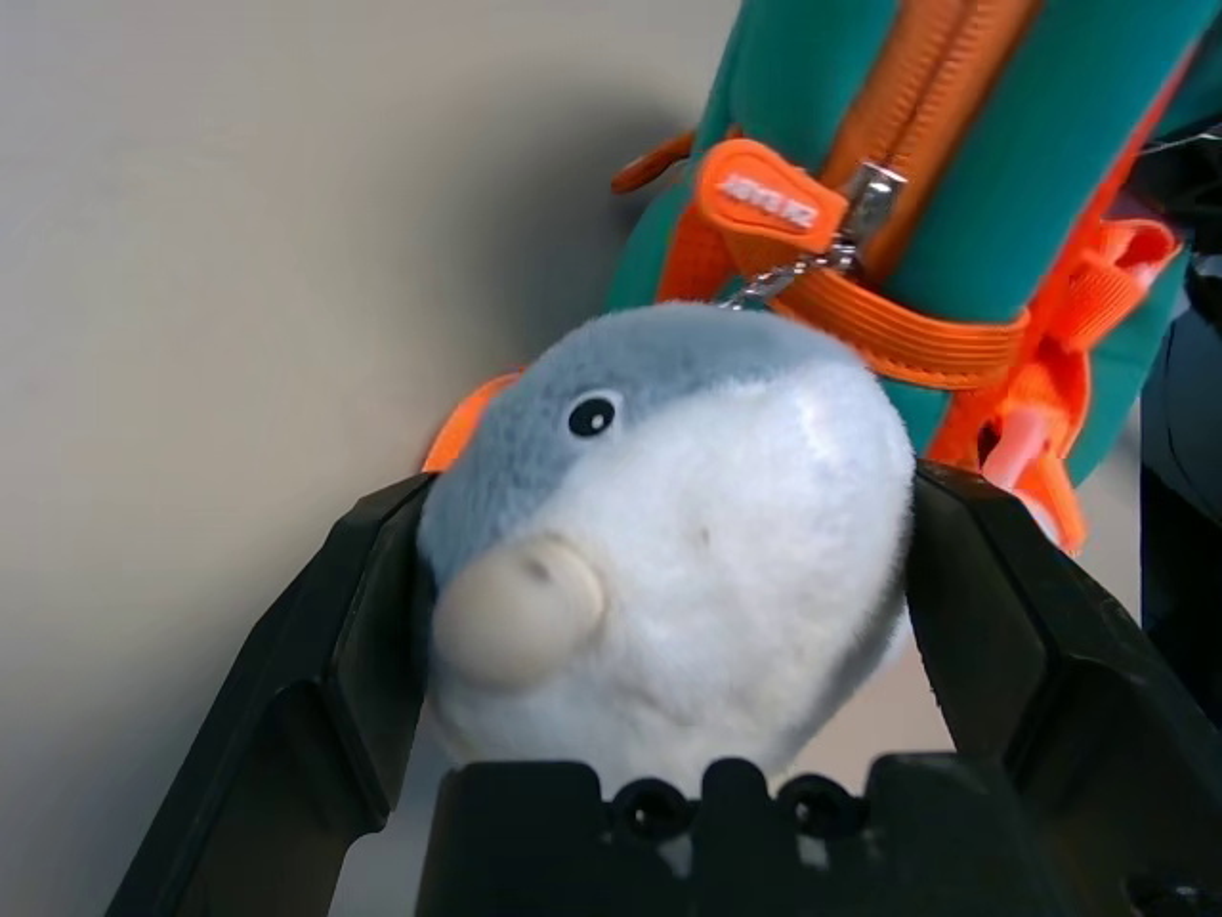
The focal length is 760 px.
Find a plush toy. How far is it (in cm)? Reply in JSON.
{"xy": [663, 530], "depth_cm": 9.5}
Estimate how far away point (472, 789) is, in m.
0.065
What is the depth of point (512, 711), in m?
0.093
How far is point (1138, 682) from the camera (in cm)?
7.0
